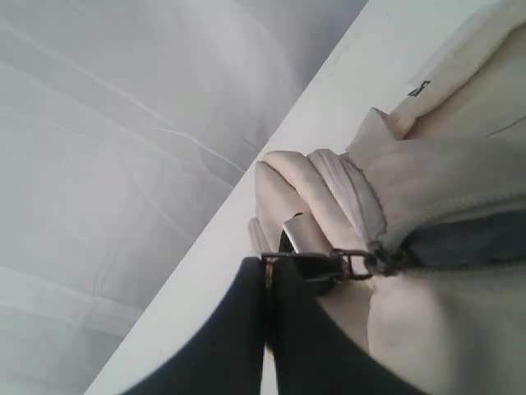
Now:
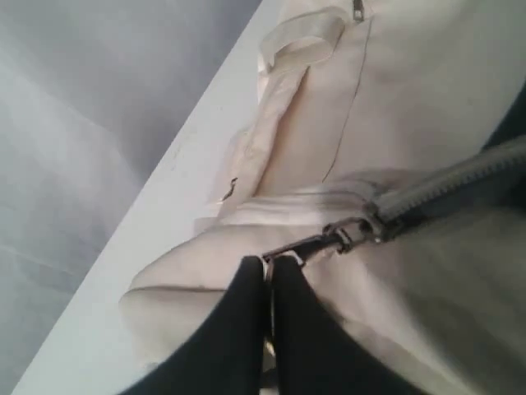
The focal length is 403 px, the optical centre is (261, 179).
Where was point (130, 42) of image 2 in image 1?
out of view
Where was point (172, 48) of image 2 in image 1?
out of view
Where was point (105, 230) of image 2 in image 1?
[265, 132]
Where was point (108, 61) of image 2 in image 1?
out of view
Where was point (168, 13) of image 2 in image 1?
out of view
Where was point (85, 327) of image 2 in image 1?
[248, 204]
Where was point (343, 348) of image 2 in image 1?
on the gripper
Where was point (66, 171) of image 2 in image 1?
[238, 74]
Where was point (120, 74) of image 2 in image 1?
out of view
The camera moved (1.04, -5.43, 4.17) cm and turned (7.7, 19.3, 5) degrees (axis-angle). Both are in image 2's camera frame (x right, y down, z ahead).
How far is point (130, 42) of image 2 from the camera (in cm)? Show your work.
In image 1: out of view, so can't triangulate
Depth ~ 56.5 cm
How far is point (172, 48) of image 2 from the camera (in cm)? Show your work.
In image 1: out of view, so can't triangulate
Depth ~ 61.1 cm
